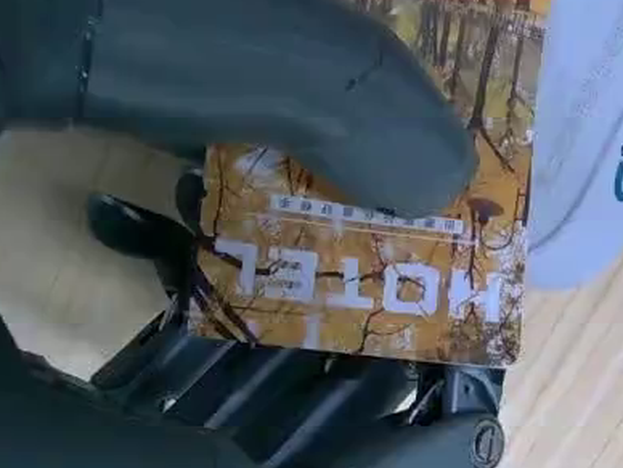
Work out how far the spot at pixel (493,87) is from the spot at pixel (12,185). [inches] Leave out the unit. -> 4.1
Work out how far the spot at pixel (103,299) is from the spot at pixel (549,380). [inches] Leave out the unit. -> 4.5
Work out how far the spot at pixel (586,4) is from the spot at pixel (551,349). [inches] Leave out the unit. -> 3.5
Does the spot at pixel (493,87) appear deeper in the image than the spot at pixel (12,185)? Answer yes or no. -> no
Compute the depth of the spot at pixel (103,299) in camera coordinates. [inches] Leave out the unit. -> 6.7
